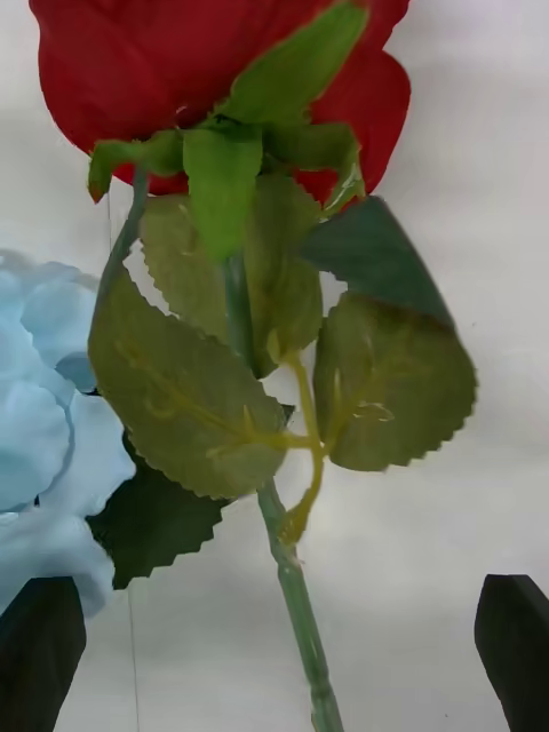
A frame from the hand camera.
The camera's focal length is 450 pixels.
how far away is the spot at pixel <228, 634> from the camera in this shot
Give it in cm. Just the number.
16.0
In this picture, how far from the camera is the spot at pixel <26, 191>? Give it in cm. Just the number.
14.6
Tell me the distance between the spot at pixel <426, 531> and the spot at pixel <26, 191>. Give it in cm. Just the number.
17.0
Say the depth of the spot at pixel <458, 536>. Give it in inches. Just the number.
5.6
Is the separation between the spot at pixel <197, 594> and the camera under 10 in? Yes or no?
Yes.
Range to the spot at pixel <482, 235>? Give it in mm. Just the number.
126
